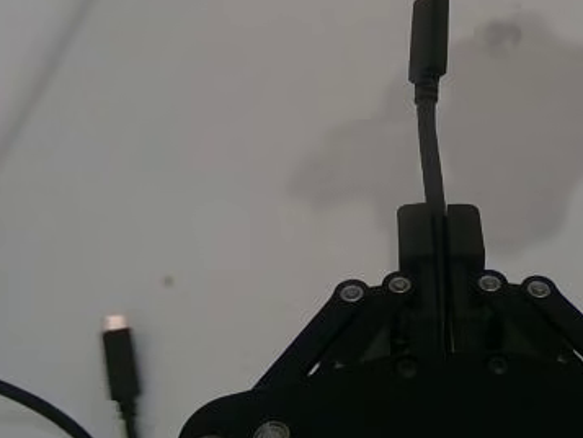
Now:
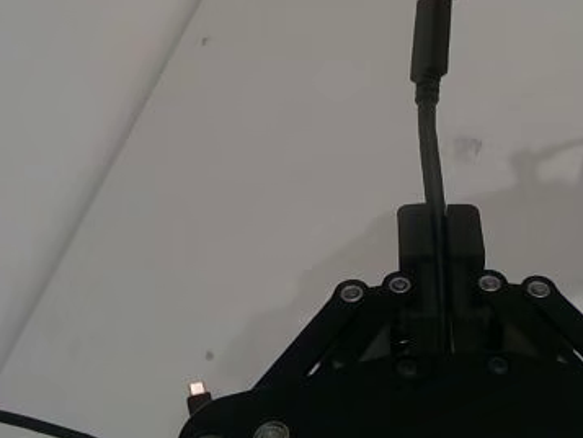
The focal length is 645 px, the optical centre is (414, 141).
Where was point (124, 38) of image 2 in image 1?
out of view
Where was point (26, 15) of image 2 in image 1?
out of view
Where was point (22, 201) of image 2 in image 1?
out of view
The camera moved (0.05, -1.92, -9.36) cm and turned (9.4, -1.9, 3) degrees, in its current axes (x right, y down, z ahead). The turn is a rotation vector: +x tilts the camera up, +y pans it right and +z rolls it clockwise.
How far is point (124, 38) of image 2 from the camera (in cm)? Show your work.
Match in image 1: out of view, so can't triangulate
Estimated depth ≈ 53.1 cm
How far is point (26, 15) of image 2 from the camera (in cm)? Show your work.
Match in image 1: out of view, so can't triangulate
Estimated depth ≈ 45.0 cm
